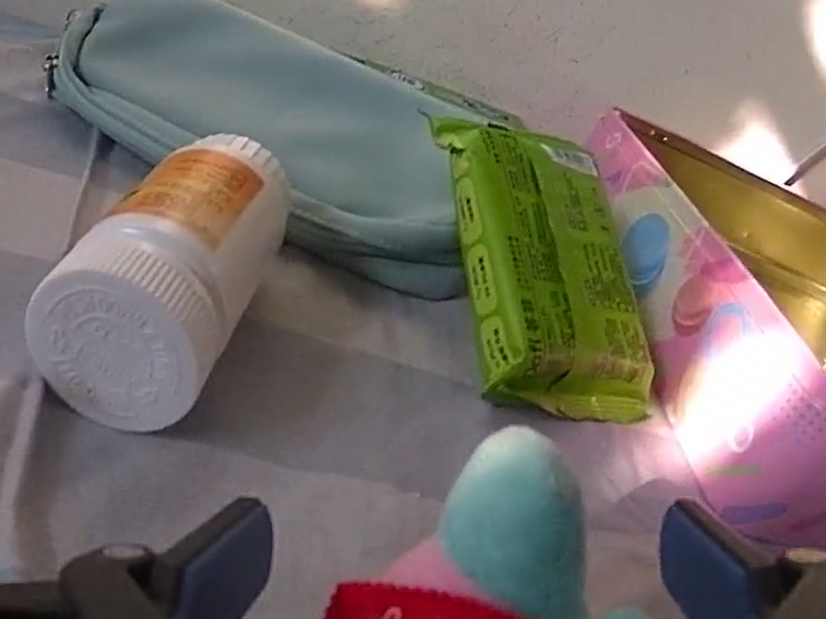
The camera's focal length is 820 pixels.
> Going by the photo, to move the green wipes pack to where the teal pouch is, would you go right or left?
Left
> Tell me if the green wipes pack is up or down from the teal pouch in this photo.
Down
